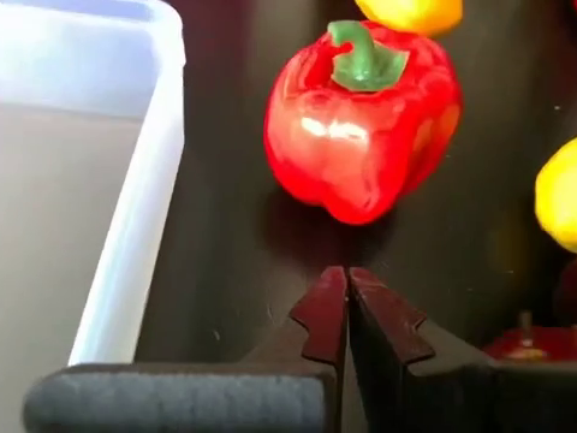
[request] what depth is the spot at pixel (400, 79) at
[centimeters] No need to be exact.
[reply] It's 14 cm away.
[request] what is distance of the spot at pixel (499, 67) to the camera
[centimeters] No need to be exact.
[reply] I'd estimate 27 cm.
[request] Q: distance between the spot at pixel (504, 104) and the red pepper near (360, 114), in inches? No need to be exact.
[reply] Approximately 7 in.
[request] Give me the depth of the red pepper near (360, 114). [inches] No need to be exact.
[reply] Roughly 5 in from the viewpoint.
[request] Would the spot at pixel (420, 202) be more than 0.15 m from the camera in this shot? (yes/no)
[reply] Yes.
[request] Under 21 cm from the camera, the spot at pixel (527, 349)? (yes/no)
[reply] Yes.
